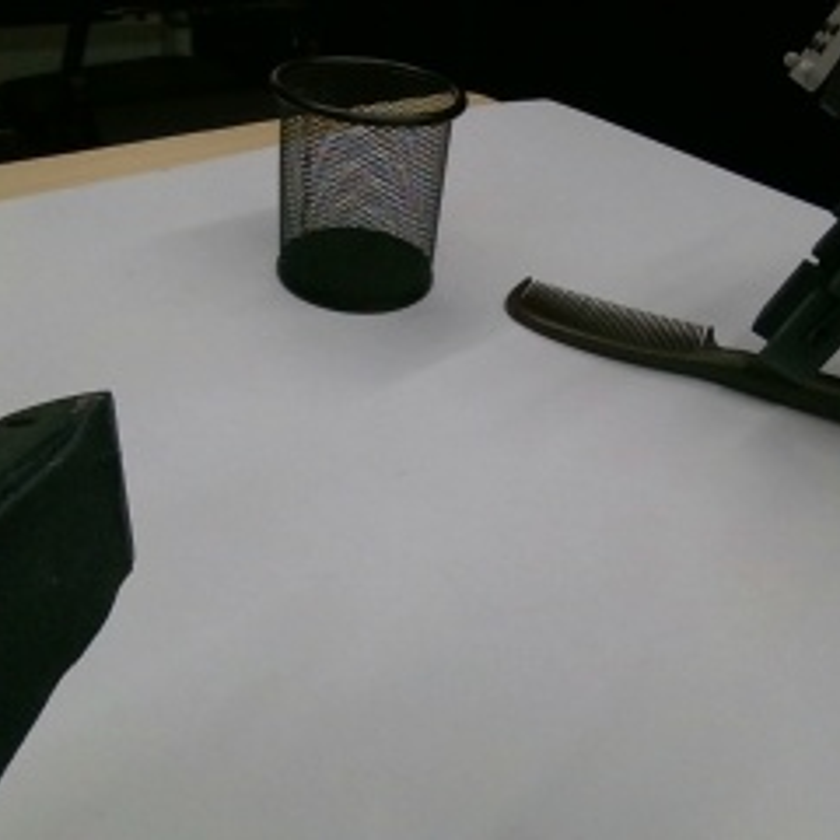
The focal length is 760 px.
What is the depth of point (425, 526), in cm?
27.6
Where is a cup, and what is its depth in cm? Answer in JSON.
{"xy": [337, 208], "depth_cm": 34.8}
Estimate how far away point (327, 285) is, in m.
0.373
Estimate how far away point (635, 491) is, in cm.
30.6
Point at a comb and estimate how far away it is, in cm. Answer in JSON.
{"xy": [649, 341], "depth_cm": 38.4}
